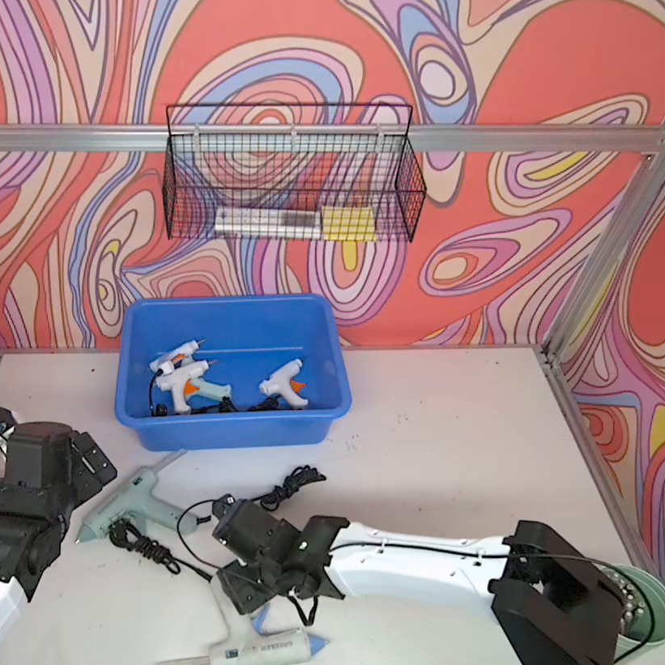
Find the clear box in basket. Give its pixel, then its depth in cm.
(229, 223), 83.8 cm
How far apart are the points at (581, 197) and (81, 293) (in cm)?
91.6
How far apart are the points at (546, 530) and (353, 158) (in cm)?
69.4
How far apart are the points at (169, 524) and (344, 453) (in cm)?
33.9
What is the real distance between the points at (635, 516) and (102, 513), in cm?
90.8
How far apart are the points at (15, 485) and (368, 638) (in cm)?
55.9
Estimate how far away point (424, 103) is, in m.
0.91
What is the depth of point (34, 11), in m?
0.80
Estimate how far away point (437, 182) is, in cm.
99.4
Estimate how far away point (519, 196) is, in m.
1.01
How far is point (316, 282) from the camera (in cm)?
115.3
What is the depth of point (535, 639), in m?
0.45
